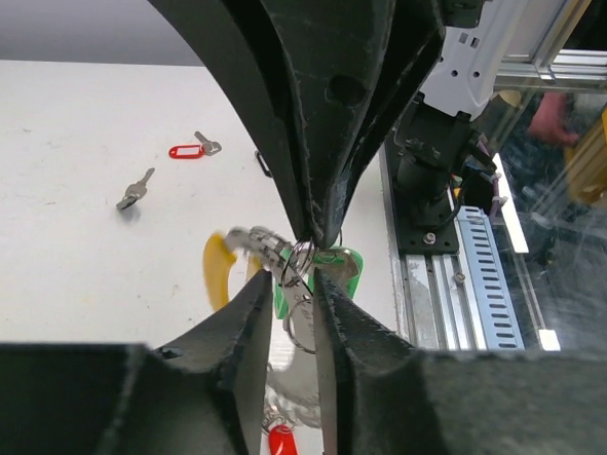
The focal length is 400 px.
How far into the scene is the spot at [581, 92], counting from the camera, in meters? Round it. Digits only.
0.66
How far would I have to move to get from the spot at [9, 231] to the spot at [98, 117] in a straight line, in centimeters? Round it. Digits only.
21
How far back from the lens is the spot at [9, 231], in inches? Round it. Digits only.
18
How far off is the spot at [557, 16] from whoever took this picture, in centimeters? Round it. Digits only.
63
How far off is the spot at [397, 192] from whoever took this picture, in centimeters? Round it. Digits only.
50
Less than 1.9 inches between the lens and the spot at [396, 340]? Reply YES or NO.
NO
